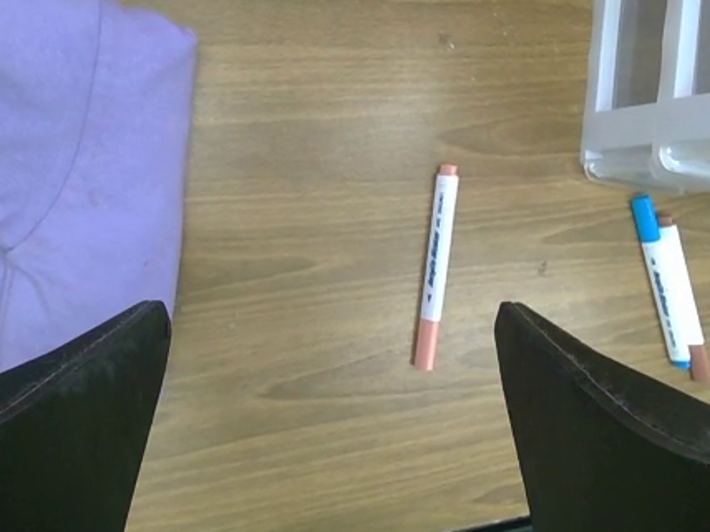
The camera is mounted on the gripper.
Question: Looking at this photo, what's the depth of the spot at pixel x=641, y=443?
[A] 46 millimeters
[B] 28 millimeters
[C] 76 millimeters
[D] 17 millimeters
Answer: [C]

Question: Checking: how far is the spot at pixel x=576, y=489 from my camera right now?
[A] 99 millimeters
[B] 47 millimeters
[C] 23 millimeters
Answer: [A]

Question: In terms of depth, which comes first from the camera: the spot at pixel x=106, y=246 or the spot at pixel x=544, y=4?
[A] the spot at pixel x=544, y=4
[B] the spot at pixel x=106, y=246
Answer: [B]

Question: Using depth, how far is the spot at pixel x=106, y=246 from the spot at pixel x=367, y=375?
[A] 259 millimeters
[B] 167 millimeters
[C] 107 millimeters
[D] 401 millimeters
Answer: [B]

